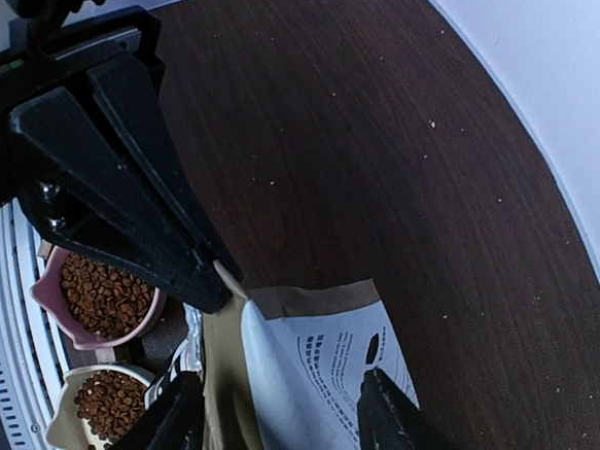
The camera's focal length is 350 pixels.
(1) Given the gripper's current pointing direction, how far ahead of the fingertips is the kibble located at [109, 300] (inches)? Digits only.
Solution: 6.6
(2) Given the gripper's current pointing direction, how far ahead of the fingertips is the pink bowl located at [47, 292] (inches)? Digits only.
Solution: 6.3
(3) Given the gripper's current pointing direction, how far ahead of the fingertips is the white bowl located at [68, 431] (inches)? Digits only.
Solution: 2.9
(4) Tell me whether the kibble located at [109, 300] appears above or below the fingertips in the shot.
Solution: above
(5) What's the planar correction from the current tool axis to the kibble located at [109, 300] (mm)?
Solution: 157 left / 115 down
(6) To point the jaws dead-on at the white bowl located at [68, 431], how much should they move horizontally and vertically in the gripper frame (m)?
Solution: 0.205 left / 0.219 down
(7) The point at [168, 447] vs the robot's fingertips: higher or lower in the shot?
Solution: lower
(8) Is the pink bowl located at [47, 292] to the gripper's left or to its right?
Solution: left
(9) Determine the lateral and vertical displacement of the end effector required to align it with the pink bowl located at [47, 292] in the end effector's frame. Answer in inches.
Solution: 8.9 left / 4.3 down
